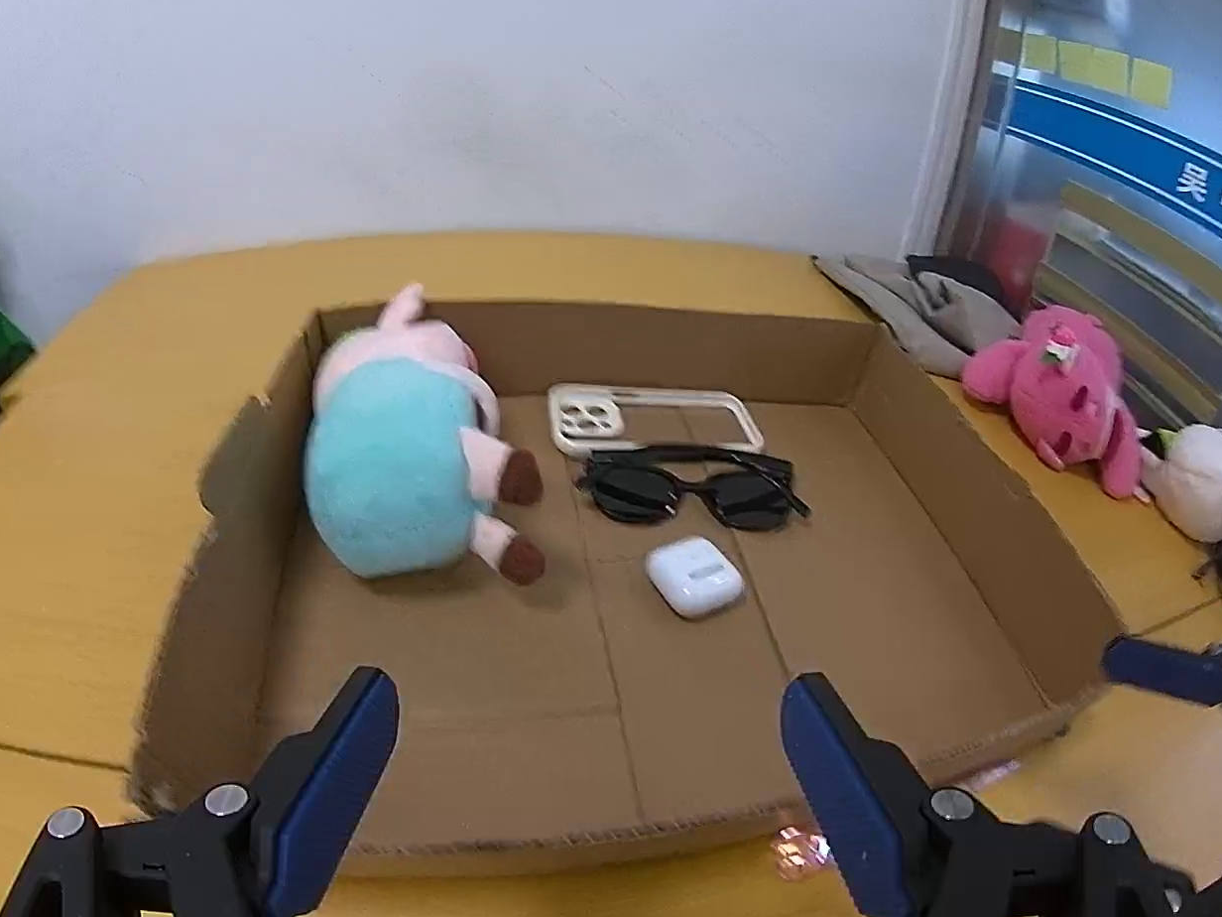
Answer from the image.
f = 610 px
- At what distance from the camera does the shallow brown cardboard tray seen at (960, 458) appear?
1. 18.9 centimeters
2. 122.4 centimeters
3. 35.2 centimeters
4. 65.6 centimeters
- 3
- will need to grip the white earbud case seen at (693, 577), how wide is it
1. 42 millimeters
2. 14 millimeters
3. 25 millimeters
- 1
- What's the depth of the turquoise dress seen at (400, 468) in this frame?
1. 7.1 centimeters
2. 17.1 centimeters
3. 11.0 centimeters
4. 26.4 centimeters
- 4
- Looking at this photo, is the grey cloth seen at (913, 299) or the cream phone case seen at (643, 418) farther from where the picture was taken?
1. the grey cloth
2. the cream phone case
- 1
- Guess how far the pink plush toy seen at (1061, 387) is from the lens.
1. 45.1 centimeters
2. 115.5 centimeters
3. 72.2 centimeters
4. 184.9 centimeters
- 1
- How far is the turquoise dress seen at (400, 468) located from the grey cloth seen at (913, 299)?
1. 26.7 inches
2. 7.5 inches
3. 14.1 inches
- 1
